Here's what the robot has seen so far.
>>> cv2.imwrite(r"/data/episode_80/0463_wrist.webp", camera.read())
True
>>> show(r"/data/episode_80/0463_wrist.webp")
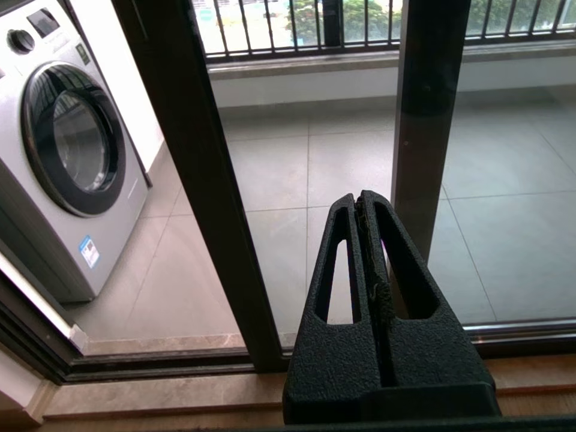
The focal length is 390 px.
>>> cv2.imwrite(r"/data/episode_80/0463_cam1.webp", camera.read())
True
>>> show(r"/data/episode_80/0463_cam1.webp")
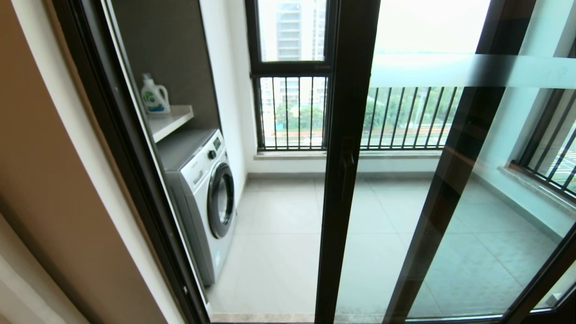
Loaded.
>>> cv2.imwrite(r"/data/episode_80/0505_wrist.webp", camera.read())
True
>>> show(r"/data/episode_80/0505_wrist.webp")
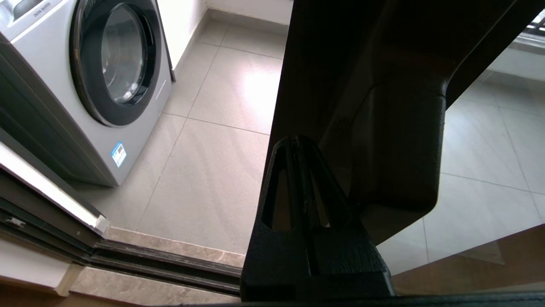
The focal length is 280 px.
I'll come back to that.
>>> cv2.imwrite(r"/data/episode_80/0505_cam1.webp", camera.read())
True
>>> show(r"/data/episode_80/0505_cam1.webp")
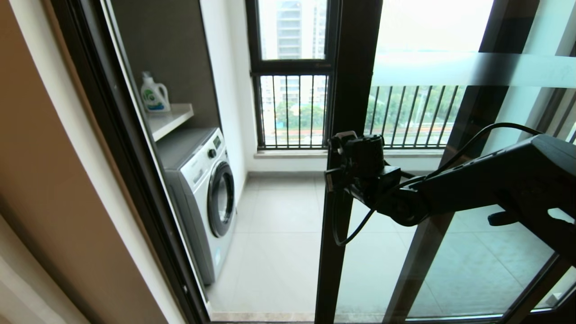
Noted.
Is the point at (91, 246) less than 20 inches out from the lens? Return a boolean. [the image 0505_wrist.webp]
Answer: false
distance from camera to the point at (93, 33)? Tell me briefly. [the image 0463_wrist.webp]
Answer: I'd say 61.8 inches.
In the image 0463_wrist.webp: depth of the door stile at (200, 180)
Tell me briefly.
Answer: About 27.9 inches.
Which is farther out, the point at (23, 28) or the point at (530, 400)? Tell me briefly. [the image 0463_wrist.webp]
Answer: The point at (23, 28) is further away.
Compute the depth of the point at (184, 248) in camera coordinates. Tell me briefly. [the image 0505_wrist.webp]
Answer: Maybe 45.2 inches.
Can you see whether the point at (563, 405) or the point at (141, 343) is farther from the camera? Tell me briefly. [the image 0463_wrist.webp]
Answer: The point at (141, 343) is further.
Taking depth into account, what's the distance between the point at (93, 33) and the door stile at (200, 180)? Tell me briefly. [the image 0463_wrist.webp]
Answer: roughly 48.3 inches
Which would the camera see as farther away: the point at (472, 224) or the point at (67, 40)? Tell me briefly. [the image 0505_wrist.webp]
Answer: My answer is the point at (472, 224).
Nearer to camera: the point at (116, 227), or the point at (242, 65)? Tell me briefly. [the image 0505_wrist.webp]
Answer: The point at (116, 227) is in front.
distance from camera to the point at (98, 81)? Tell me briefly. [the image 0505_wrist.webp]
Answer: Around 34.7 inches.
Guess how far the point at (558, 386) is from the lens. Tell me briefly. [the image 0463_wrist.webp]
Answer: Looks like 38.7 inches.
